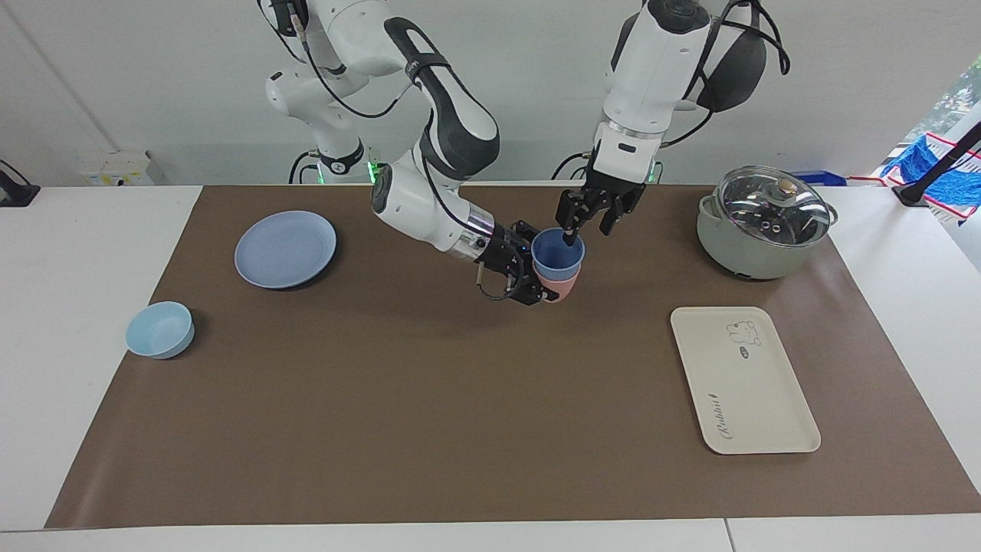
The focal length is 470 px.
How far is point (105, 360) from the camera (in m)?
0.94
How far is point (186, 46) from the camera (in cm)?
153.5
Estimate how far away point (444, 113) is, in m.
0.64
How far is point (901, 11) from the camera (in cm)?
154.0
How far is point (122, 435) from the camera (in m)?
0.85
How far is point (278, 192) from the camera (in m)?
1.21
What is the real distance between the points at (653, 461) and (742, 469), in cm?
15.6
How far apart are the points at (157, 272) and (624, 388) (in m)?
1.05
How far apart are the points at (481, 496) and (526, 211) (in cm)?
67.8
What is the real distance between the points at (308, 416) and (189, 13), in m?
1.35
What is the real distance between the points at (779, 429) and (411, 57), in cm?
90.9
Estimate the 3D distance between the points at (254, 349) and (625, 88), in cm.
84.5
